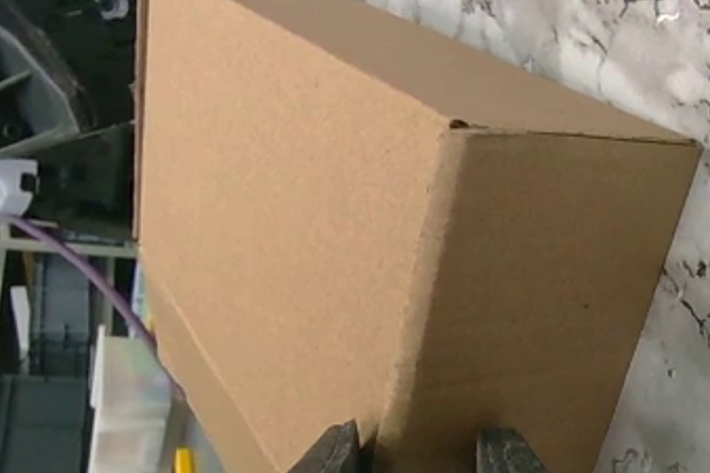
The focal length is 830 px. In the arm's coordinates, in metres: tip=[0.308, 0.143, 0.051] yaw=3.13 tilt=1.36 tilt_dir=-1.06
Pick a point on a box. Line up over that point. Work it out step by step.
Box: pixel (406, 236)
Where the gripper would land: (584, 441)
Gap right in the picture ≈ 0.022 m (measured in the arm's xy plane; from this camera angle, the point appears left of the landing spot)
Gap up in the picture ≈ 0.031 m
Picture right, in the arm's axes = (cos(yaw), sin(yaw)) = (cos(3.13), sin(3.13)) = (-1.000, 0.012)
Picture up, in the arm's axes = (-sin(yaw), cos(yaw)) = (-0.012, -1.000)
Move = gap right · picture right + gap up · picture up = 0.022 · (-1.000, 0.012) + 0.031 · (-0.012, -1.000) = (-0.022, -0.031) m
New position = tip + move = (0.308, 0.143) + (-0.022, -0.031) = (0.286, 0.112) m
Length of the move = √((-0.022)² + (-0.031)²) = 0.038 m
Lined up before the move (within 0.02 m)? 0.038 ≥ 0.02, so no
